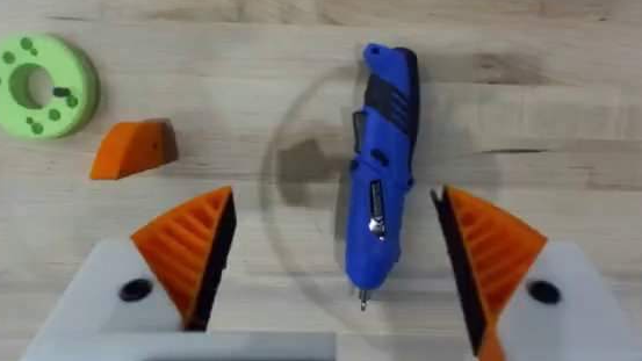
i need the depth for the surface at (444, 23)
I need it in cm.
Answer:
Approximately 36.2 centimetres
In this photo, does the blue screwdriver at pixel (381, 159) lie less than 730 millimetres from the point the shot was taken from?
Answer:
Yes
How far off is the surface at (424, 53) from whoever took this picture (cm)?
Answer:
Approximately 36.6 centimetres
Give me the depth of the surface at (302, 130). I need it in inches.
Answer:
Approximately 14.9 inches
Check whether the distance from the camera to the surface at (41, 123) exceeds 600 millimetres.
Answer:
No
